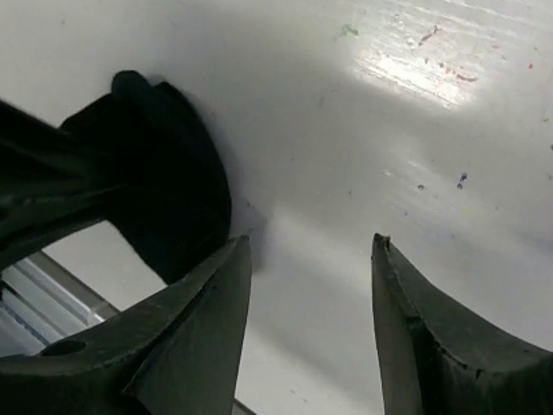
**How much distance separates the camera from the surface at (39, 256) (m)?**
0.384

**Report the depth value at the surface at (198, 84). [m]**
0.239

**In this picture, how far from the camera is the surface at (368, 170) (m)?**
0.202

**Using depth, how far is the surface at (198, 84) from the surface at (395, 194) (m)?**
0.103

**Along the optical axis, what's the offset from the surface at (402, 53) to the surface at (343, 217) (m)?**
0.039

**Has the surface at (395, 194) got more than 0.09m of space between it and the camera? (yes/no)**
Yes.

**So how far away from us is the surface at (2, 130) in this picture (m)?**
0.219

